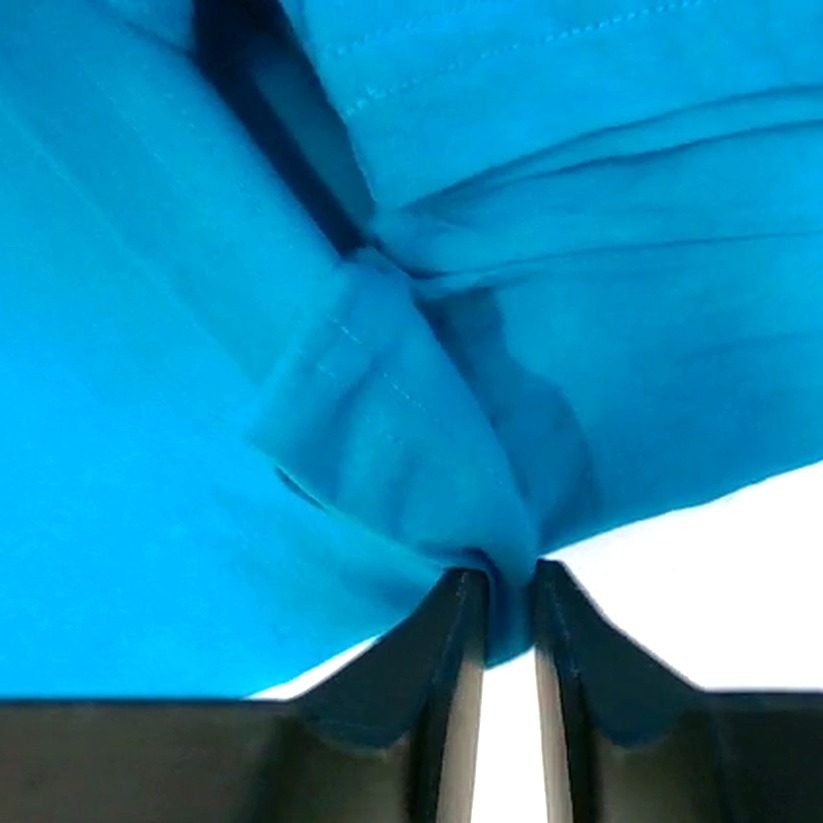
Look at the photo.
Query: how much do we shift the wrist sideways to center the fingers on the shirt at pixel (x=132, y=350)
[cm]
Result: left 7.6
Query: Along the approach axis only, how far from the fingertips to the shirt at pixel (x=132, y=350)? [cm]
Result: 3.4
